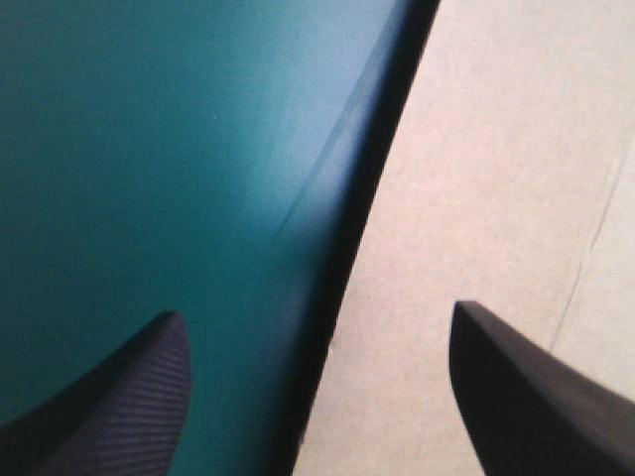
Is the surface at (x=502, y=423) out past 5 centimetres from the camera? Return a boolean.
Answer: true
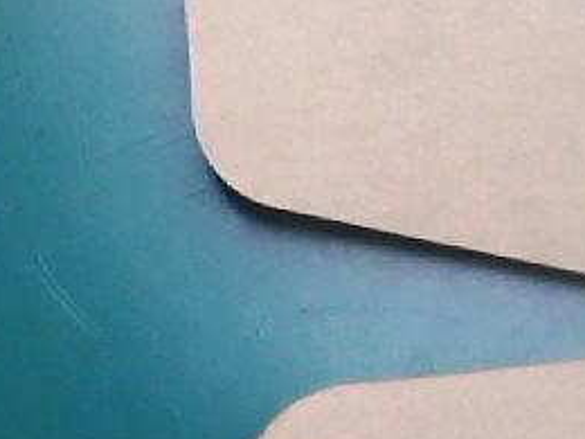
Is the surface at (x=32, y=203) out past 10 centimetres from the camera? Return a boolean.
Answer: true
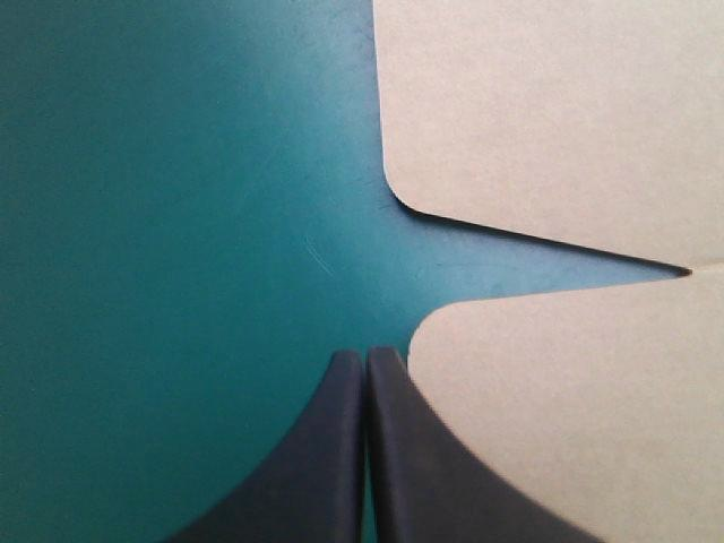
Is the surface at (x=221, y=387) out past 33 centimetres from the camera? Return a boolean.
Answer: false
